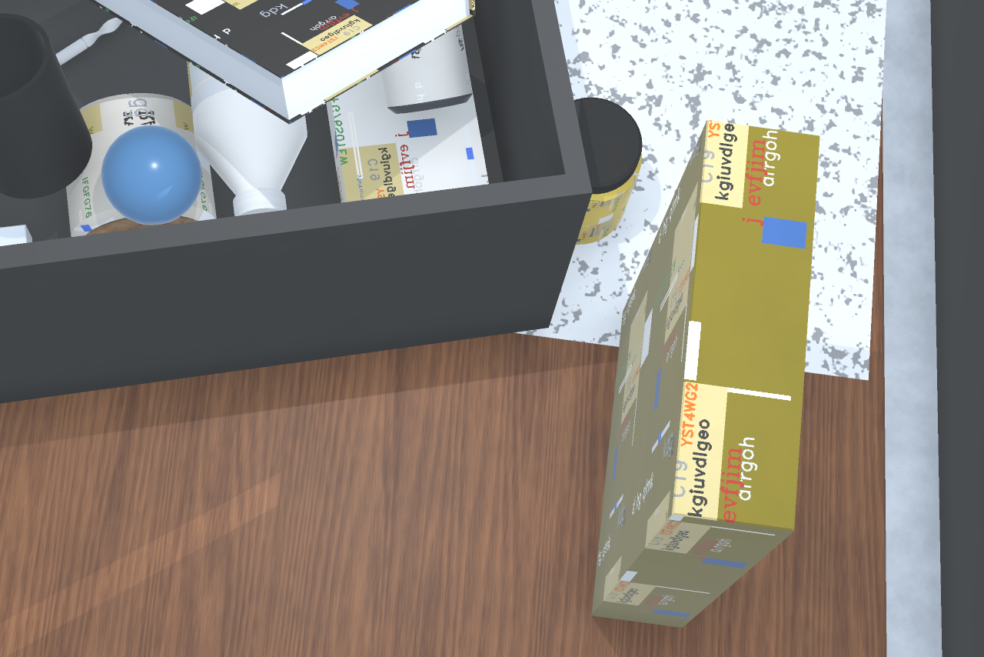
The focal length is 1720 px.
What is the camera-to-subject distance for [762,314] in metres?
0.80

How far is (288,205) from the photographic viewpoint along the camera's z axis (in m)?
1.10

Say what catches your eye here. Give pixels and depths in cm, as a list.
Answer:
- box (710, 380): 78.9 cm

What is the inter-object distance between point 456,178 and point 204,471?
9.35 inches

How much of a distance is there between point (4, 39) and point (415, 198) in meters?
0.28

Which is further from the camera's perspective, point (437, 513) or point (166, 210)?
point (437, 513)

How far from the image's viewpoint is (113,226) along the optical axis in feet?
3.30

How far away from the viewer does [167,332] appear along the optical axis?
982 mm

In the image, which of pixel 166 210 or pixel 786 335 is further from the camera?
pixel 166 210

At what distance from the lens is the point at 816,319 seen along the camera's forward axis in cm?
111.0

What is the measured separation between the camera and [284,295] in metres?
0.95

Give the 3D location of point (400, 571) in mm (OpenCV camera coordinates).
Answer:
(-56, 147, 1039)

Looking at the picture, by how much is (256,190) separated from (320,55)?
5.35 inches

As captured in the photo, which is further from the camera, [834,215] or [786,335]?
[834,215]

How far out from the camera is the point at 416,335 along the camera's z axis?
106.3 centimetres

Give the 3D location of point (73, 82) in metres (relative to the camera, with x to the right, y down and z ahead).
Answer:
(-0.274, -0.161, 1.122)

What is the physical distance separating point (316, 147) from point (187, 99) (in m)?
0.09

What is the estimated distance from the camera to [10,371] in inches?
39.40
